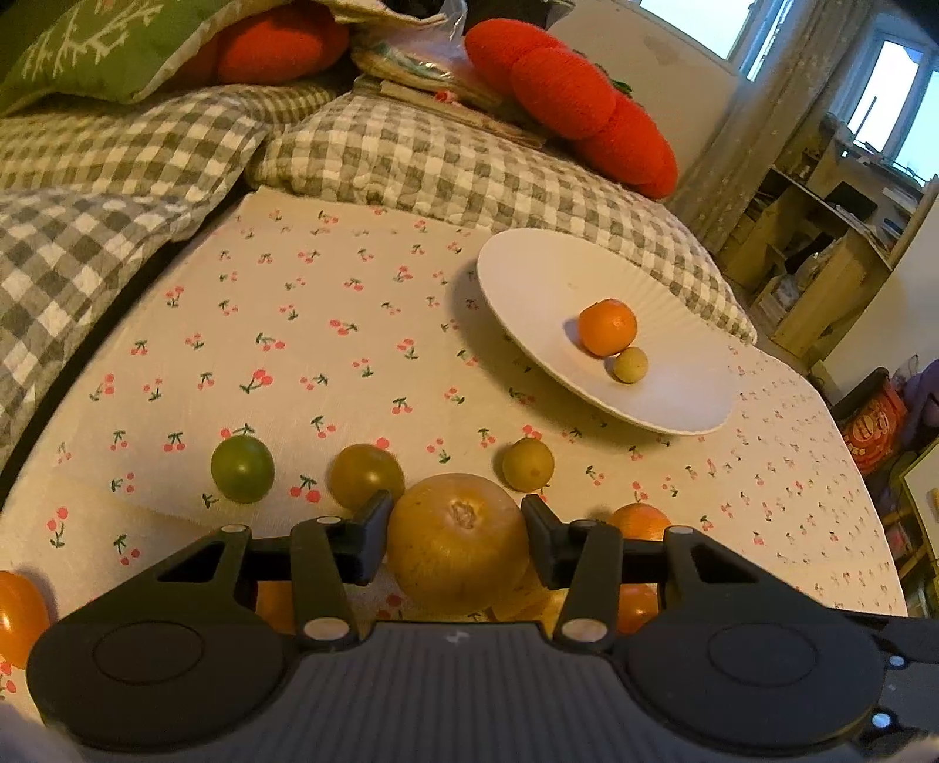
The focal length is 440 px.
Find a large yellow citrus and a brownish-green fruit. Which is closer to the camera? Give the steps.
Large yellow citrus: at (458, 543), depth ~ 12.6 cm
Brownish-green fruit: at (365, 476), depth ~ 17.2 cm
Depths: 12.6 < 17.2
Closer: large yellow citrus
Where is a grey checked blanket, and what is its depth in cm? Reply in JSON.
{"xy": [411, 159], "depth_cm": 34.3}
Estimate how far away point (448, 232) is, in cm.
36.2
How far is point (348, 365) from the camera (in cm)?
23.7
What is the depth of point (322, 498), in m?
0.18
